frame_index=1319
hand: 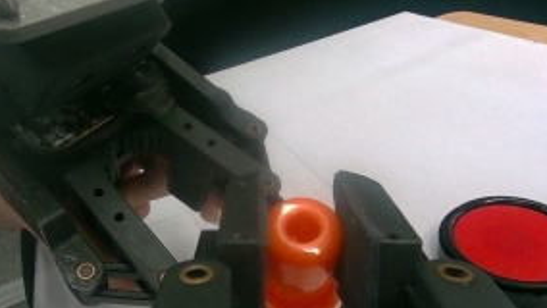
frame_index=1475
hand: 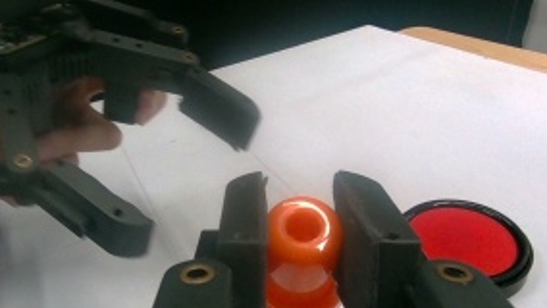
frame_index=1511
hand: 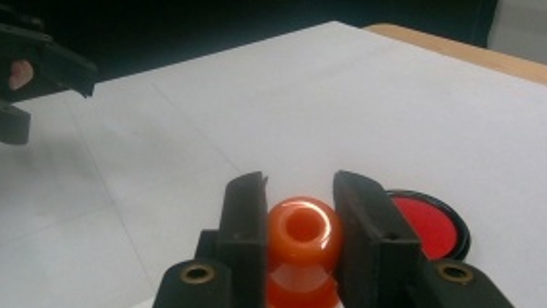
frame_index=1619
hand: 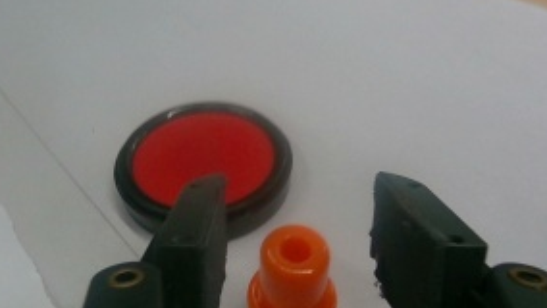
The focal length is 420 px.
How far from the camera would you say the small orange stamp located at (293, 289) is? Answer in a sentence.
I'd say 10.3 cm.

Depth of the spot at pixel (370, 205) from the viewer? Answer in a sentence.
The spot at pixel (370, 205) sits about 16.3 cm away.

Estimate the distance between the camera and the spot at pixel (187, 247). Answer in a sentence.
It's roughly 7.0 cm from the lens.

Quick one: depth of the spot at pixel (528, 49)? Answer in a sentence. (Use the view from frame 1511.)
The camera is 153.8 cm from the spot at pixel (528, 49).

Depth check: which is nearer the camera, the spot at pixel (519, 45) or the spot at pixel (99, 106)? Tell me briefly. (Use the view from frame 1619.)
Going with the spot at pixel (99, 106).

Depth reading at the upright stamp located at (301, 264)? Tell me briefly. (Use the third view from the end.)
Estimated at 8.9 cm.

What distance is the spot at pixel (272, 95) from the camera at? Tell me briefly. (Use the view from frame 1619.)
Approximately 21.6 cm.

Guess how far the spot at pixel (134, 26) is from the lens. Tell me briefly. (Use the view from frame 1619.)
Roughly 27.2 cm from the viewpoint.

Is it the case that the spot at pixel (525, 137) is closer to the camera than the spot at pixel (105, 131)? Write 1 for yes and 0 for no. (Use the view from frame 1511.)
1

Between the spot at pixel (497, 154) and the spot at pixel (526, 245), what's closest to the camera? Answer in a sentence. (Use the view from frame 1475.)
The spot at pixel (526, 245) is nearer the lens.

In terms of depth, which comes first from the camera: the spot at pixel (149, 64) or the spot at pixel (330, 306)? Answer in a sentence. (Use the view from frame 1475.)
The spot at pixel (330, 306) is nearer the lens.

